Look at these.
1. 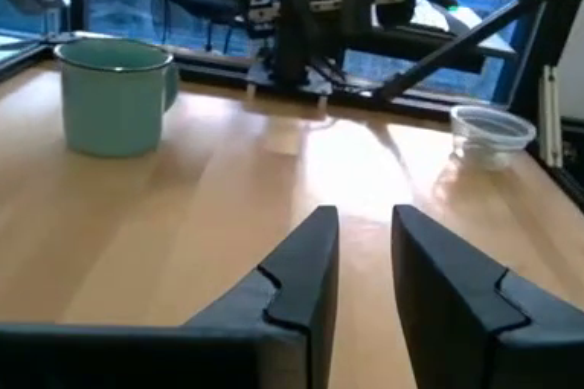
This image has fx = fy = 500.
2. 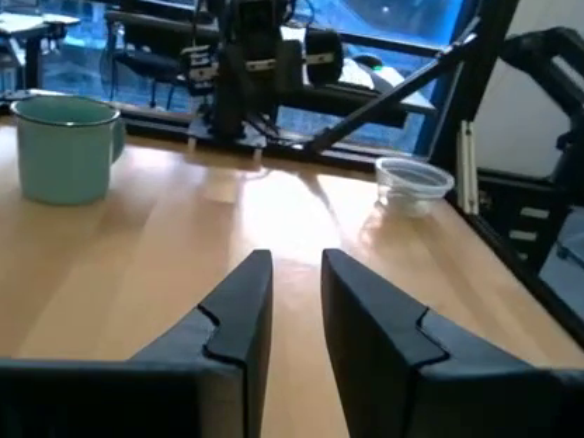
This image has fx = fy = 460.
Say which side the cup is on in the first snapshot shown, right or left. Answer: left
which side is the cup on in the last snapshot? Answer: left
